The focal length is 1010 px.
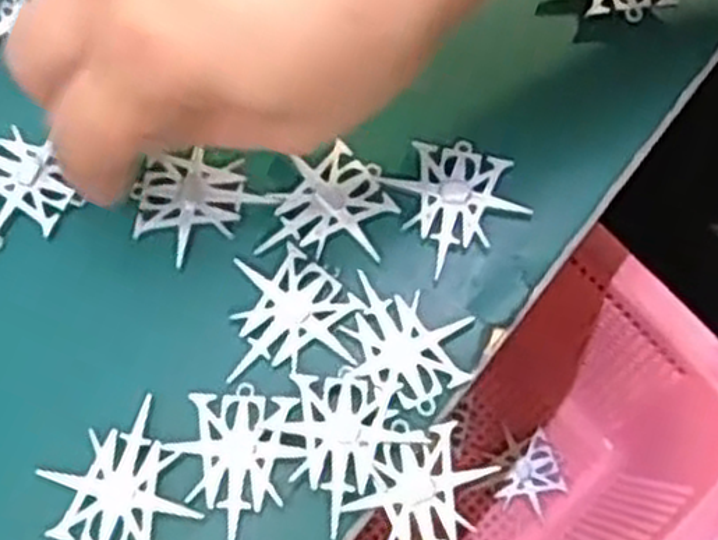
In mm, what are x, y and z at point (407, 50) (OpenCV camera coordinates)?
(11, -49, 223)

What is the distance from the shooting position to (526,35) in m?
0.307

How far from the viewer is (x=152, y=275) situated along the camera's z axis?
0.905 feet

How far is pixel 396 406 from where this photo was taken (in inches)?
10.42

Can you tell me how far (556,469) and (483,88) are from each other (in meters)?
0.184

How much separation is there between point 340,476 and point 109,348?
70 mm

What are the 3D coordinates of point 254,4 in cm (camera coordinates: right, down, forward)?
(-2.2, -5.5, 20.9)

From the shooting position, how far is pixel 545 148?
0.294 meters

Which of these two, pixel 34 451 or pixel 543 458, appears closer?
pixel 34 451

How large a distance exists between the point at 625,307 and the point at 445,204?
117 mm

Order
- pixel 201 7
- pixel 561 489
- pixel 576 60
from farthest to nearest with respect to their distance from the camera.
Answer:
1. pixel 561 489
2. pixel 576 60
3. pixel 201 7

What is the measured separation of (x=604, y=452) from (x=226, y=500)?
21.0 centimetres

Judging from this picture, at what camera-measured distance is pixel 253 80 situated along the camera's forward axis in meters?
0.216

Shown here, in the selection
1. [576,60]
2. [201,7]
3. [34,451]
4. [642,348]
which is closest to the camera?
[201,7]

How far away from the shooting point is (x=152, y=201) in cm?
28.3

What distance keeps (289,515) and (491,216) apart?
0.322 ft

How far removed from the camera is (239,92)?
217mm

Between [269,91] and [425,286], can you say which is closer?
[269,91]

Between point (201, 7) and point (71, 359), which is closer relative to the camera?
point (201, 7)

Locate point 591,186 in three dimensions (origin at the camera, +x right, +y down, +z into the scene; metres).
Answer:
(0.067, -0.024, 0.292)

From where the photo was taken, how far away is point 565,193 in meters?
0.290

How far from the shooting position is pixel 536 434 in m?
0.422

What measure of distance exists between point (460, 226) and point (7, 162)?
0.425 feet
